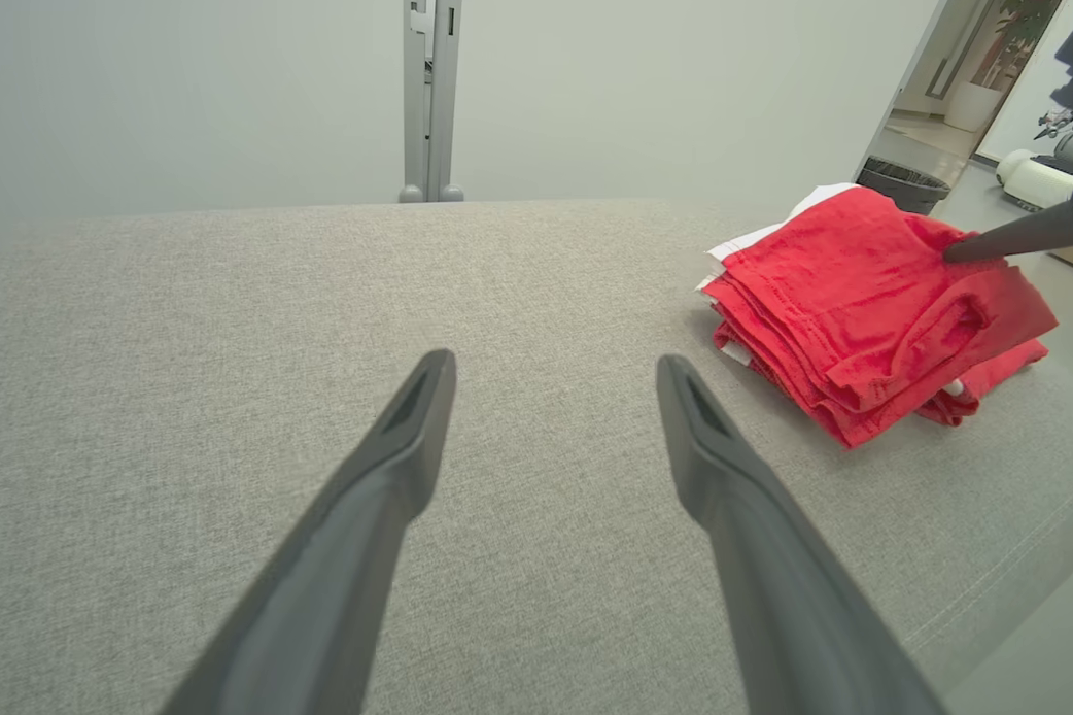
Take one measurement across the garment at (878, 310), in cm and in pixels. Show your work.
Actual size ≈ 14.5 cm
Edge pixels: (803, 407), (946, 225)
Size in the image = √((946 - 803)² + (407 - 225)²) = 231 px
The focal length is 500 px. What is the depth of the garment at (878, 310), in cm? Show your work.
Depth = focal length · actual size / size in the image = 500 · 14.5 / 231 = 31.4 cm
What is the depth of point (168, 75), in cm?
61.5
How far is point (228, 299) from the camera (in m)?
0.306
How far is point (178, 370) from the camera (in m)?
0.255
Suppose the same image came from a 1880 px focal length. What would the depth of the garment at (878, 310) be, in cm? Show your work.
Depth = focal length · actual size / size in the image = 1880 · 14.5 / 231 = 118.0 cm
